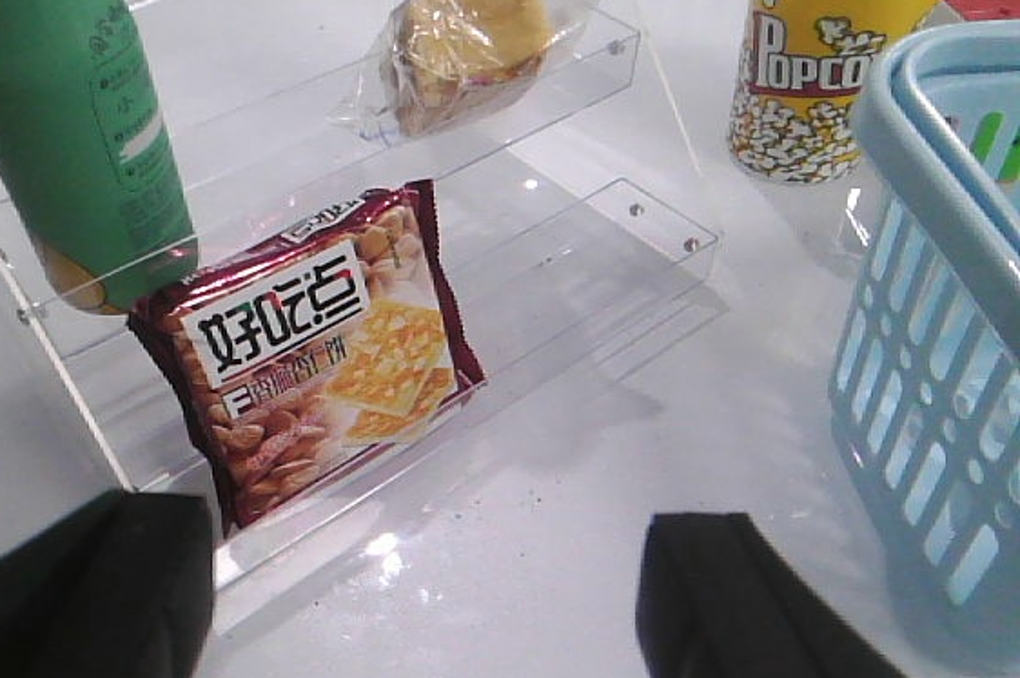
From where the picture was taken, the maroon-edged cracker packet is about 0.383 meters away.
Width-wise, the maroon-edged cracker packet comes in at 0.135 meters.
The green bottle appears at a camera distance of 0.302 meters.
